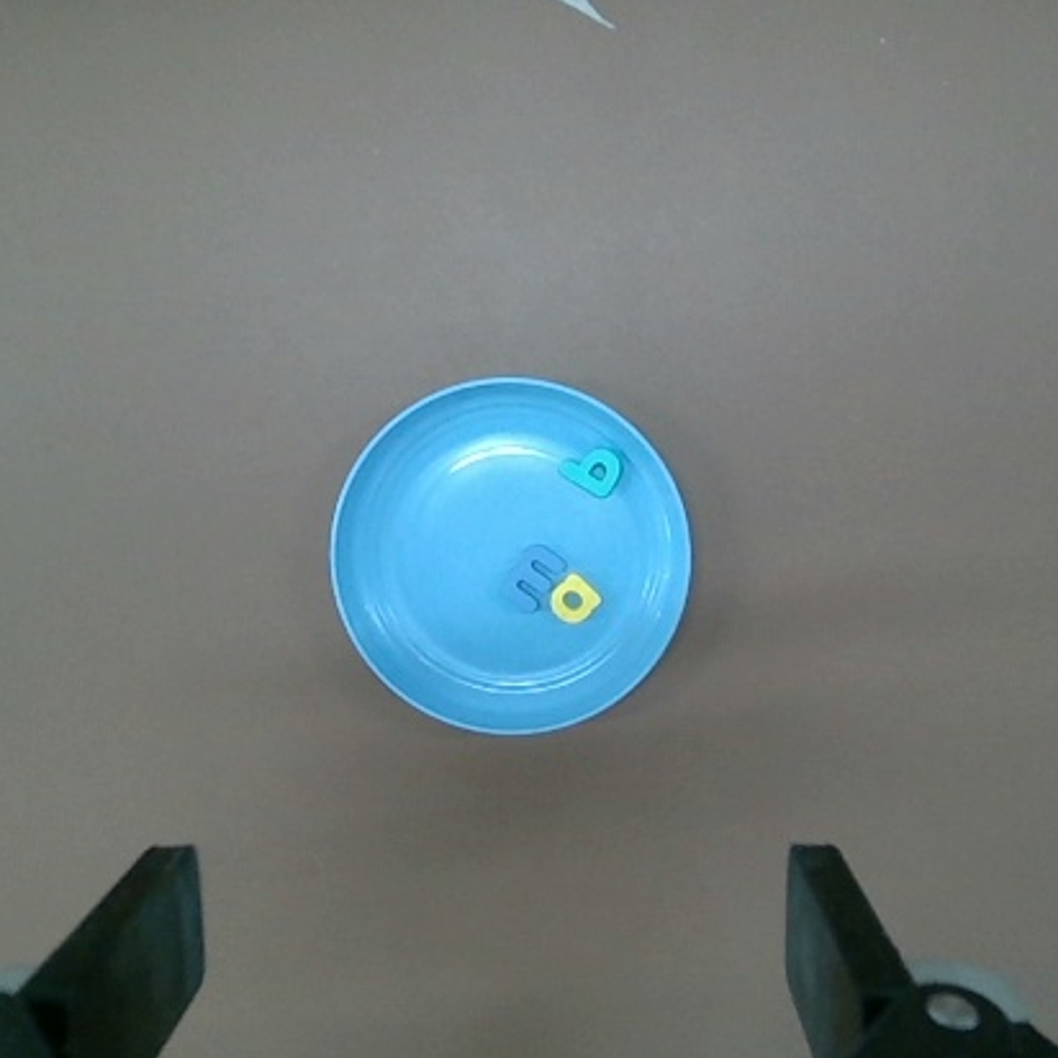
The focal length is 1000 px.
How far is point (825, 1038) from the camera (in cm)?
12.8
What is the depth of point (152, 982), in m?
0.132
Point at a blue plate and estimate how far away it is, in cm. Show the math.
Pixel: (509, 543)
Edges: (332, 555), (689, 555)
Apparent span = 689 - 332 = 357 px
Physical span ≈ 19.6 cm
Distance from the camera = focal length × physical span / apparent span = 1000 × 19.6 / 357 = 54.9 cm
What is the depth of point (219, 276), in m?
0.559
